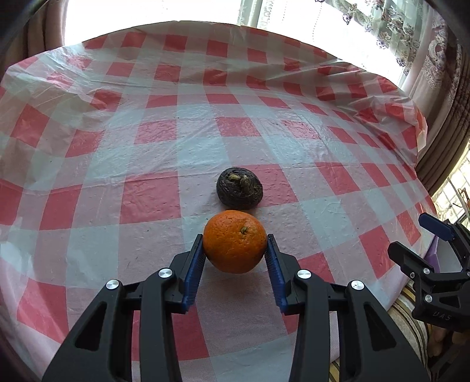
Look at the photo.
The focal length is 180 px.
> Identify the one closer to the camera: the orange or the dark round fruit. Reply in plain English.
I'd say the orange.
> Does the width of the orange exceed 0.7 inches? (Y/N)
Y
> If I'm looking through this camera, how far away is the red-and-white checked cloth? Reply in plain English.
It's about 8.3 inches away.
